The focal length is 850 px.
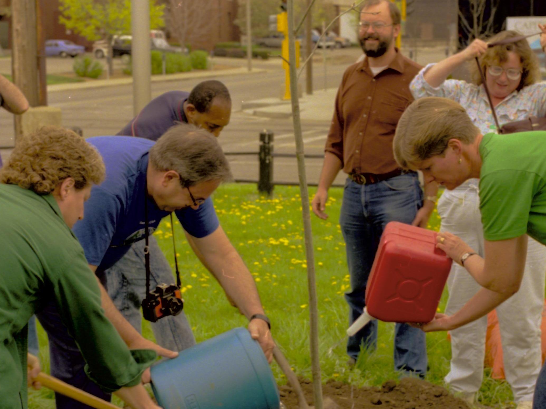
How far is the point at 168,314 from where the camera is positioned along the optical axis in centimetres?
325

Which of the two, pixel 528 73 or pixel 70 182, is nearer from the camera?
pixel 70 182

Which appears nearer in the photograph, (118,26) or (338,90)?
(338,90)

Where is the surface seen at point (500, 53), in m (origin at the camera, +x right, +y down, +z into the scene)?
(1.01, -0.67, 3.81)

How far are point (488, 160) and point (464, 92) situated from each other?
1423 mm

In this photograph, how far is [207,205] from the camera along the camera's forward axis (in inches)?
130

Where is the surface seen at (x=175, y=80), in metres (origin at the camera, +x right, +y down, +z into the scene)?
(-4.21, -5.32, 36.59)

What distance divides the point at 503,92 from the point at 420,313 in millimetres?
1277

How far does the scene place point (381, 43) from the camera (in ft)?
14.2

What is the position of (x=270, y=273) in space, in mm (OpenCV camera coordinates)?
(-20, 523, 6417)

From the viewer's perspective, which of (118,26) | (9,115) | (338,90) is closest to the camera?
(338,90)

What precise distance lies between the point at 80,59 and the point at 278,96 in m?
16.6

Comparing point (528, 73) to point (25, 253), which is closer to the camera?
point (25, 253)

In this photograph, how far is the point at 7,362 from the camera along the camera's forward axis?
7.01 ft

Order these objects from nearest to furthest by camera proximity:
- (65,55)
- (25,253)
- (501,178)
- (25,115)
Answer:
(25,253) < (501,178) < (25,115) < (65,55)

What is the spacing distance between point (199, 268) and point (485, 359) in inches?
106

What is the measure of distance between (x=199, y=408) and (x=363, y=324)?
2.35 feet

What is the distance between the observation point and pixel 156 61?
123 feet

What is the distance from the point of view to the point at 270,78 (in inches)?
1515

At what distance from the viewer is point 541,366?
394cm

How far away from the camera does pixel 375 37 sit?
4.32 meters

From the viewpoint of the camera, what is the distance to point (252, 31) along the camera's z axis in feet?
198

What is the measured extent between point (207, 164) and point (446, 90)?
1.67 meters
